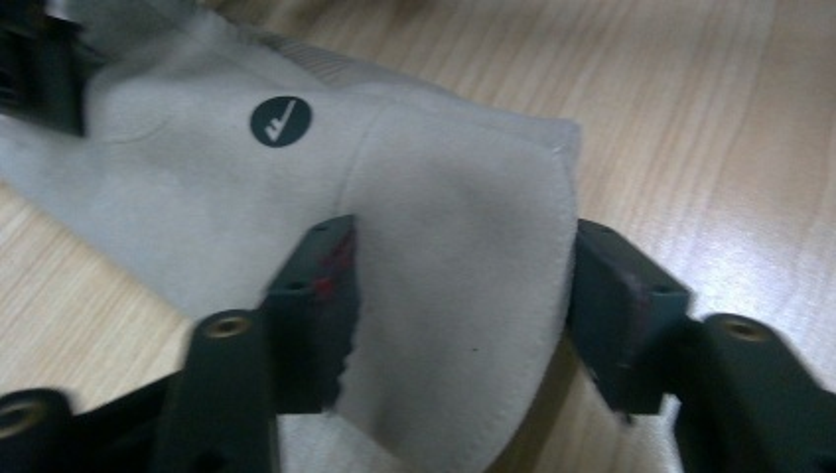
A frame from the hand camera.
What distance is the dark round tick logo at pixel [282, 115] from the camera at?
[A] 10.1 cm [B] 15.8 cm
A
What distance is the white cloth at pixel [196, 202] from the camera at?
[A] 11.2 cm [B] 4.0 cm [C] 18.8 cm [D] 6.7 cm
A
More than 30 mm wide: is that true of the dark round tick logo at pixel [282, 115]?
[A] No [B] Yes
A
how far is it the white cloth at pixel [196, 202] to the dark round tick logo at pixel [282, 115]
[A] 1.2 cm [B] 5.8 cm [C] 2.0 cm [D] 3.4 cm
D
